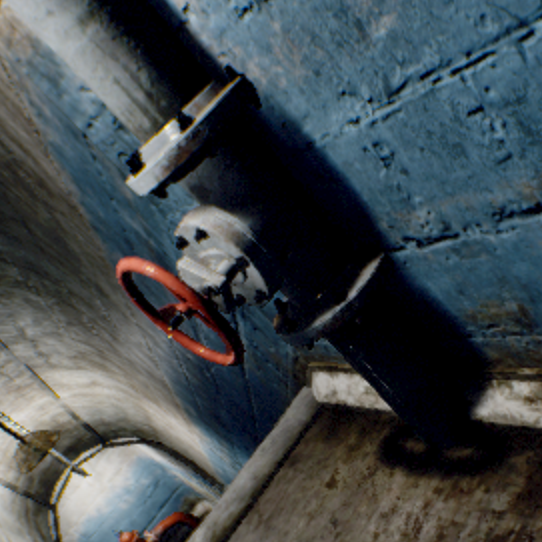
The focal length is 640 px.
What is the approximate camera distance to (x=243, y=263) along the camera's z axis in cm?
152

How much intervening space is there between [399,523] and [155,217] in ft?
4.51

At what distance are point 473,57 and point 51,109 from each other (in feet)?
5.24

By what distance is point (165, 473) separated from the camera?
1084 cm

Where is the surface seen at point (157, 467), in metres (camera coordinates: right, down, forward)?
(-1.89, 3.35, 10.79)

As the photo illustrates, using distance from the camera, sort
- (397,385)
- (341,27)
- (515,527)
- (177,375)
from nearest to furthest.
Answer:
(341,27) < (515,527) < (397,385) < (177,375)

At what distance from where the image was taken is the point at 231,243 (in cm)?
151

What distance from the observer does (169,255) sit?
266 centimetres

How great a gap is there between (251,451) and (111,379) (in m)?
1.53

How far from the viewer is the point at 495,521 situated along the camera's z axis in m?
1.47

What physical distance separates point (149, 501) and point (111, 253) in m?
8.66

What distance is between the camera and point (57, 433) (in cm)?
555

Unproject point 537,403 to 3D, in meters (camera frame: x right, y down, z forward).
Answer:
(0.70, 0.34, 1.56)

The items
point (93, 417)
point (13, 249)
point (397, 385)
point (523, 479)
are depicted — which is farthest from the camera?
point (93, 417)

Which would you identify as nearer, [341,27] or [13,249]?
[341,27]

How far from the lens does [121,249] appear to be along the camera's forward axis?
9.78 feet

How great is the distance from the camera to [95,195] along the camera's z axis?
105 inches

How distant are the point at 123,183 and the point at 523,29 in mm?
1659

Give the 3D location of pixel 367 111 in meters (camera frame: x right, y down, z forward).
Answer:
(0.20, -0.30, 1.33)

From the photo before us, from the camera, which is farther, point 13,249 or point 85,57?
point 13,249

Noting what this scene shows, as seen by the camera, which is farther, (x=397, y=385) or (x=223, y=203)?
(x=397, y=385)

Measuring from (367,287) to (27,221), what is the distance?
7.97 feet

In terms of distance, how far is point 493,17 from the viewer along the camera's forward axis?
100 cm
